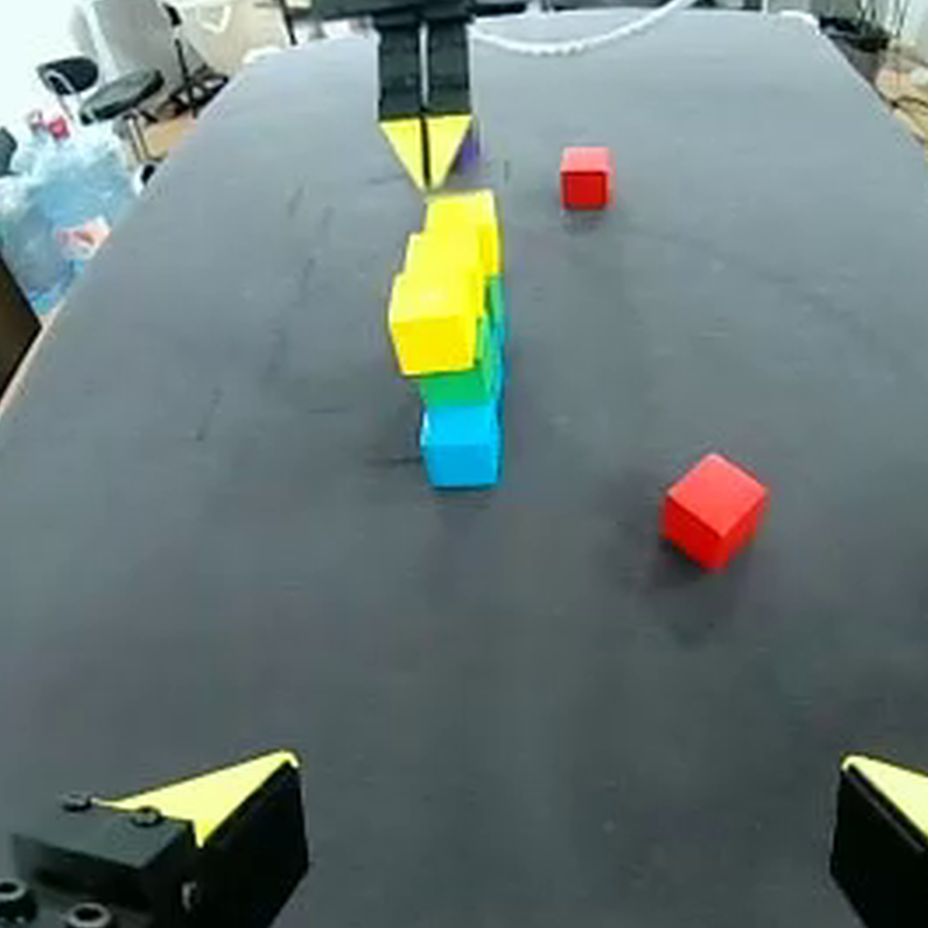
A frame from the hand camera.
Prompt: Would moving the yellow cube @ (435, 327) leftward in the camera view bring it horizontally closer to the red cube @ (716, 509)?
Response: No.

Prompt: Which is horizontally closer to the left edge of the image, the red cube @ (716, 509) or the yellow cube @ (435, 327)?
Response: The yellow cube.

Prompt: If rows were numbered upward starting from the bottom edge, which of the yellow cube @ (435, 327) or the red cube @ (716, 509) would be in a lower-numbered row?
Response: The red cube.

Prompt: Treating the picture as a map oriented with south at the top, which is further south: the red cube @ (716, 509) or the yellow cube @ (435, 327)?
Response: The yellow cube.

